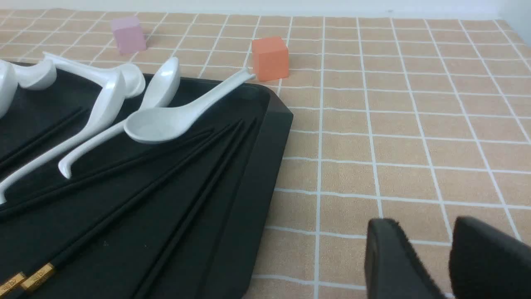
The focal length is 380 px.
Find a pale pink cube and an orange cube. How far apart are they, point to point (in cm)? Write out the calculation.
Pale pink cube: pixel (128, 34), depth ≈ 52.8 cm
Orange cube: pixel (269, 58), depth ≈ 44.5 cm
Offset across the image ≈ 20.5 cm
Depth offset = 52.8 − 44.5 = 8.3 cm
Total distance = √(offset across the image² + depth offset²) = √(20.5² + 8.3²) = 22.1 cm
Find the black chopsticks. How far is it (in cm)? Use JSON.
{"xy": [165, 177], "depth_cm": 33.9}
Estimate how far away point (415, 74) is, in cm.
46.5
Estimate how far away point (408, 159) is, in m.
0.353
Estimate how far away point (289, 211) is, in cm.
31.3
